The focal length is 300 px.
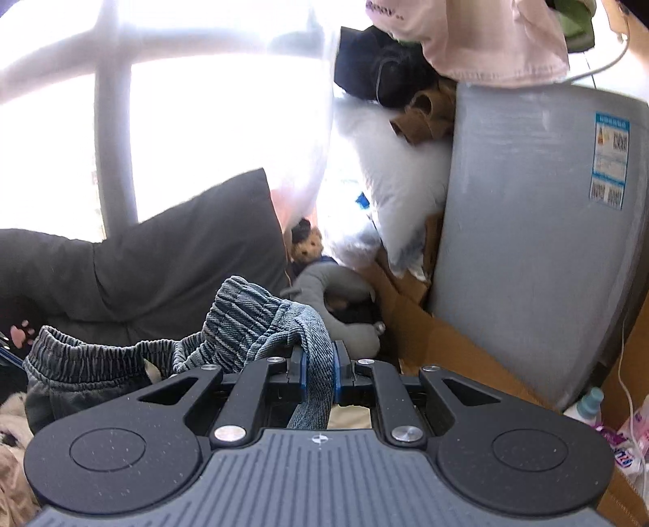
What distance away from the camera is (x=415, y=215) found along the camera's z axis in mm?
667

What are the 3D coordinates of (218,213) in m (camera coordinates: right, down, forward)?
(-0.256, -0.155, 0.706)

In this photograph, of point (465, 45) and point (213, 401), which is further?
point (465, 45)

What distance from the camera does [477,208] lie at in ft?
1.81

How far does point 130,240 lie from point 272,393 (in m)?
0.74

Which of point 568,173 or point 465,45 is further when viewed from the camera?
point 465,45

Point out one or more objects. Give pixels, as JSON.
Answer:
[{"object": "window", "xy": [162, 101]}]

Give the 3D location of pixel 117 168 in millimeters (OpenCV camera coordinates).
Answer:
(-516, -270, 601)

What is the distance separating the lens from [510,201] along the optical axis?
1.547 ft

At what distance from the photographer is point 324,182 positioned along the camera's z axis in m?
0.82

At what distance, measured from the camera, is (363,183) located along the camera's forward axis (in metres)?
0.74

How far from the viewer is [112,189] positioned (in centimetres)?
61.3

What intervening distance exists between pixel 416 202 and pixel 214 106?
0.56 meters

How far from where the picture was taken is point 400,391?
76 mm

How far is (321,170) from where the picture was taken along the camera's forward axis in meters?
0.78

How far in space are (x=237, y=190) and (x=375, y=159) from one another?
13.86 inches

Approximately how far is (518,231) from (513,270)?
0.08m

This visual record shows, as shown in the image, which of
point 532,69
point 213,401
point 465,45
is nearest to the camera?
point 213,401
